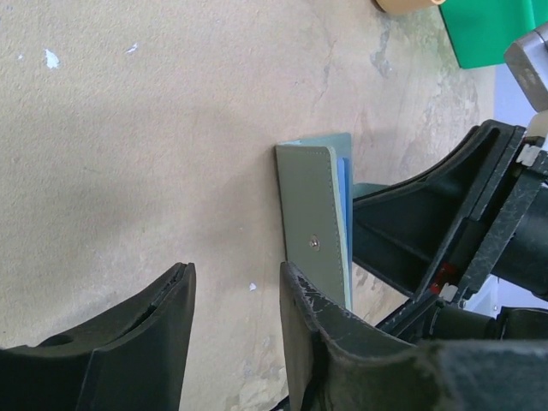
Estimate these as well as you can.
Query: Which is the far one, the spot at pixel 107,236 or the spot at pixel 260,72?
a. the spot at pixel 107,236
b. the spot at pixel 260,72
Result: b
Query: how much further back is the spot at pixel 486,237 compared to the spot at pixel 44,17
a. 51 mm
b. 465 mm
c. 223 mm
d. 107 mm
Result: a
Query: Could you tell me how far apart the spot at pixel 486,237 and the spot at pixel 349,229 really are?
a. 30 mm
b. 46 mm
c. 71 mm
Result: c
